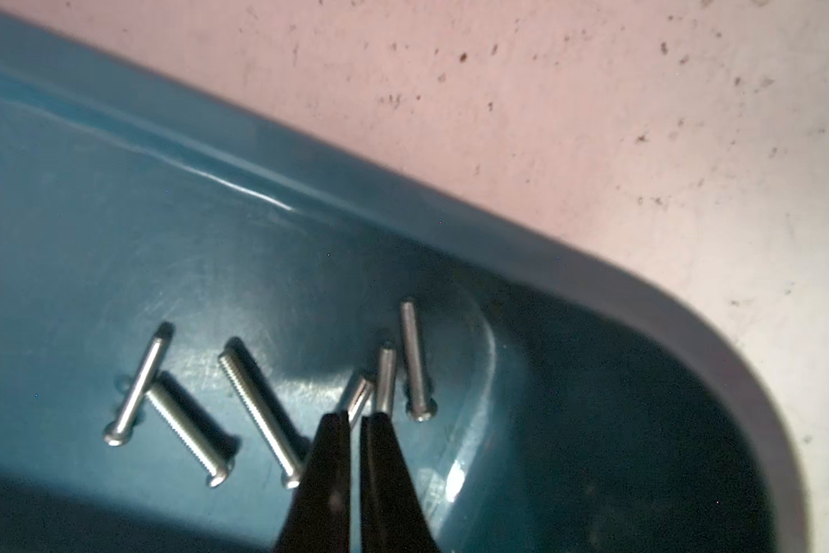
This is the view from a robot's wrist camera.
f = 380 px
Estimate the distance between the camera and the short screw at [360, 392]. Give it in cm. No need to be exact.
11
